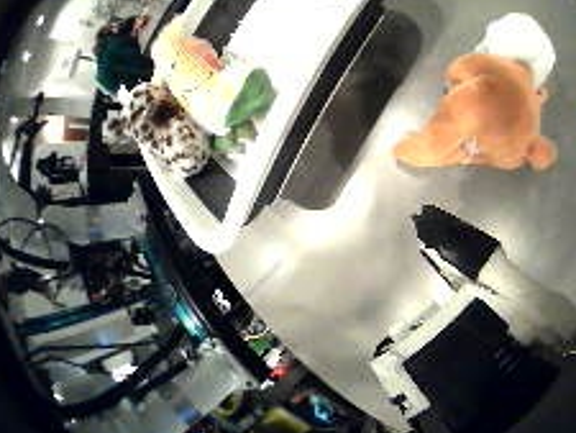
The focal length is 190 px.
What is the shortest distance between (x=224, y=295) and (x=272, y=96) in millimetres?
393

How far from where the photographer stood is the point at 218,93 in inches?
7.27

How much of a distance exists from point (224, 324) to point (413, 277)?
39.3 cm

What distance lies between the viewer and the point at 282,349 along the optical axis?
121.9cm

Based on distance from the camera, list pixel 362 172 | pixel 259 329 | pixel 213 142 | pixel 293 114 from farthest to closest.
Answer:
pixel 259 329, pixel 213 142, pixel 362 172, pixel 293 114

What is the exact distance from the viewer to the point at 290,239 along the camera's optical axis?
11.28 inches

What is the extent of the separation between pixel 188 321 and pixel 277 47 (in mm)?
603

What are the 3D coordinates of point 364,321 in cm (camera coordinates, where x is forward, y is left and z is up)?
(24.1, -10.0, -15.2)

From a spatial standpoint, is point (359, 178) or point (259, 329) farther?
point (259, 329)

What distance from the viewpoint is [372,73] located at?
0.18 m

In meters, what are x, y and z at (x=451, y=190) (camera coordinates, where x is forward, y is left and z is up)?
(0.157, -0.173, 0.024)

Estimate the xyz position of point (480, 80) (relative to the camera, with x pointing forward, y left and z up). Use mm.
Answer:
(70, -133, 97)

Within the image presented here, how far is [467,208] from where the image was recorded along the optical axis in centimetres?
14.9

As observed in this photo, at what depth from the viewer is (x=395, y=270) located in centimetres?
20.7

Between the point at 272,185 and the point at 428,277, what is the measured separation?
0.695 ft

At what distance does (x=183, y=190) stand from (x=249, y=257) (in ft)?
0.53

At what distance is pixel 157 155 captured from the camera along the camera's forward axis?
271mm

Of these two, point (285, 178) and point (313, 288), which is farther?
point (313, 288)

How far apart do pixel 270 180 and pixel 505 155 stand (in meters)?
0.21

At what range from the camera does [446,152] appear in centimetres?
11.2

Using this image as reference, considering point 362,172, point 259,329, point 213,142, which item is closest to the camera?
point 362,172

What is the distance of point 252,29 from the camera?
0.23 meters

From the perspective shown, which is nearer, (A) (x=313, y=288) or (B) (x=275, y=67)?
(B) (x=275, y=67)
